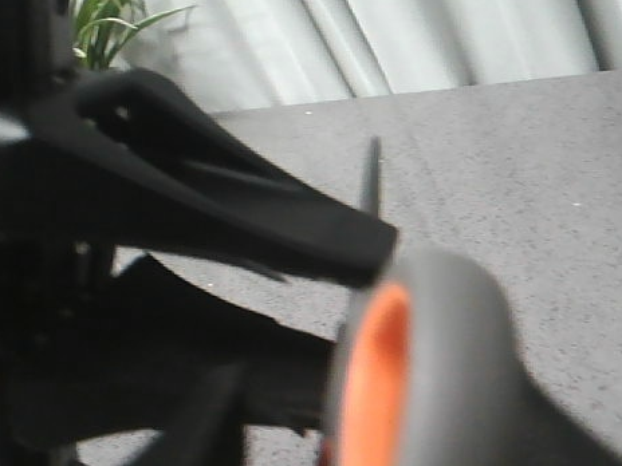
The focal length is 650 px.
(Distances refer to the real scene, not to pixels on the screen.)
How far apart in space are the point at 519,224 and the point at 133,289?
0.418m

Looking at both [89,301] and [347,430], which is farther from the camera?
[89,301]

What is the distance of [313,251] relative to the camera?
131 mm

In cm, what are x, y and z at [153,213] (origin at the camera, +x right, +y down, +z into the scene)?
(-3.0, -0.4, 13.1)

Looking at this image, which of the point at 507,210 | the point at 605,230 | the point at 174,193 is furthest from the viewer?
the point at 507,210

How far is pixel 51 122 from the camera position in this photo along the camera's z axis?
0.130 meters

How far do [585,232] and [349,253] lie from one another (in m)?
0.395

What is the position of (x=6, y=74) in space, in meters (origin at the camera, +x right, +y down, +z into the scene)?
(-0.058, -0.031, 0.132)

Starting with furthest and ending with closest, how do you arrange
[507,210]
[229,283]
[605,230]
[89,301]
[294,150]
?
[294,150]
[229,283]
[507,210]
[605,230]
[89,301]

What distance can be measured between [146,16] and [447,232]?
75.6 cm

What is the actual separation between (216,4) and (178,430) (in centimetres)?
96.1

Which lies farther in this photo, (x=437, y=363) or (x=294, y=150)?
(x=294, y=150)

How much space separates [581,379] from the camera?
1.250 feet

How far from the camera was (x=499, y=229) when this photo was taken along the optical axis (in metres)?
0.526

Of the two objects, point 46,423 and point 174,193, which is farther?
point 46,423

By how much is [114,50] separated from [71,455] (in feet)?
3.424

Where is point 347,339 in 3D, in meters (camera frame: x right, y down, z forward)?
(0.005, 0.016, 0.095)

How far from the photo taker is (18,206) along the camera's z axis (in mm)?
132

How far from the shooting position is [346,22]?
80.0cm

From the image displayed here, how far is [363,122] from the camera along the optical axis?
0.819m

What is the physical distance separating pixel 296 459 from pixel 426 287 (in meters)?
0.397

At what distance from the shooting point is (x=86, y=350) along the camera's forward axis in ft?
0.506

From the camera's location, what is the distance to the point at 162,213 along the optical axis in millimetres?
130
